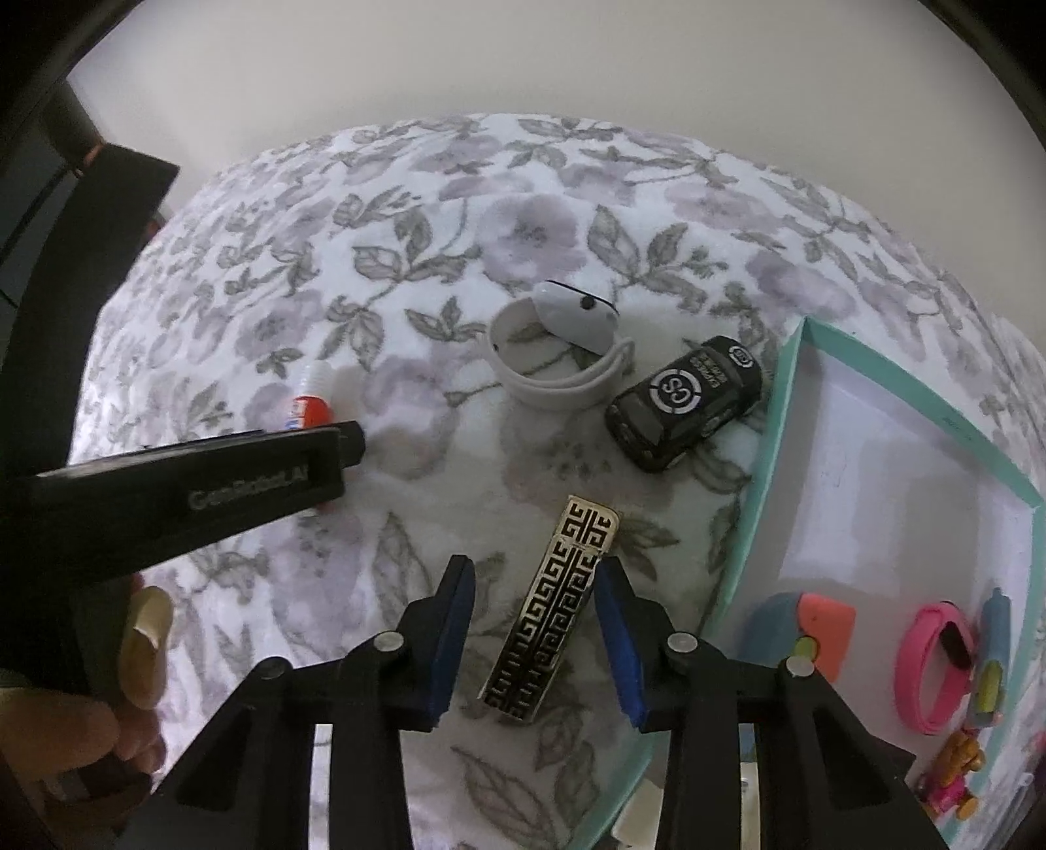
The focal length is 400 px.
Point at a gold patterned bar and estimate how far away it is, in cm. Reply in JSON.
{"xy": [517, 682], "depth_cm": 12.1}
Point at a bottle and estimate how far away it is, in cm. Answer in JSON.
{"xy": [310, 408], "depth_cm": 16.5}
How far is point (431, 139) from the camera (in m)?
0.274
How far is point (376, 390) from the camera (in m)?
0.182
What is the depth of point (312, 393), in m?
0.175
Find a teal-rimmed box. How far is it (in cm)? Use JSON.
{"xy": [811, 331], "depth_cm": 13.8}
